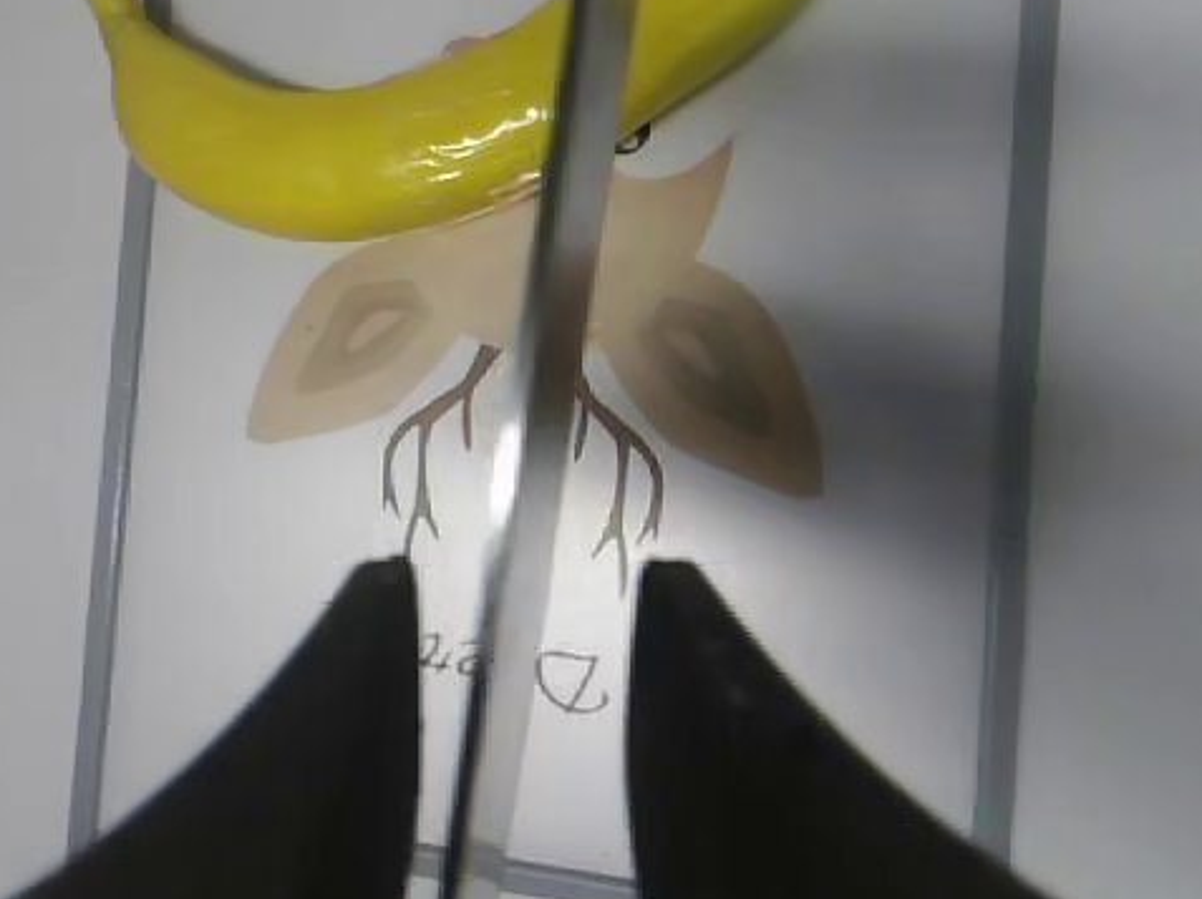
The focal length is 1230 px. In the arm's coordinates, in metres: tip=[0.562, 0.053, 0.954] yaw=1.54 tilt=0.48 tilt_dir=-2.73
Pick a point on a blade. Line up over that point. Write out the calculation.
Blade: pixel (558, 263)
Spot straight below the gripper: (676, 518)
Gap right in the picture ≈ -0.028 m
Gap up in the picture ≈ 0.061 m
Picture right, in the arm's axes = (cos(yaw), sin(yaw)) = (cos(1.54), sin(1.54)) = (0.031, 1.000)
Picture up, in the arm's axes = (-sin(yaw), cos(yaw)) = (-1.000, 0.031)
Move = gap right × picture right + gap up × picture up = -0.028 × (0.031, 1.000) + 0.061 × (-1.000, 0.031) = (-0.062, -0.026) m
New position = tip + move = (0.562, 0.053) + (-0.062, -0.026) = (0.500, 0.027) m
Length of the move = √((-0.062)² + (-0.026)²) = 0.067 m
Already lined up (within 0.02 m)? 0.067 ≥ 0.02, so no
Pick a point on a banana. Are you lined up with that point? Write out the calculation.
Banana: pixel (371, 147)
Spot straight below the gripper: (676, 518)
Gap right in the picture ≈ -0.064 m
Gap up in the picture ≈ 0.083 m
Picture right, in the arm's axes = (cos(yaw), sin(yaw)) = (cos(1.54), sin(1.54)) = (0.031, 1.000)
Picture up, in the arm's axes = (-sin(yaw), cos(yaw)) = (-1.000, 0.031)
Move = gap right × picture right + gap up × picture up = -0.064 × (0.031, 1.000) + 0.083 × (-1.000, 0.031) = (-0.085, -0.061) m
New position = tip + move = (0.562, 0.053) + (-0.085, -0.061) = (0.477, -0.008) m
Length of the move = √((-0.085)² + (-0.061)²) = 0.105 m
Lined up (within 0.02 m)? 0.105 ≥ 0.02, so no
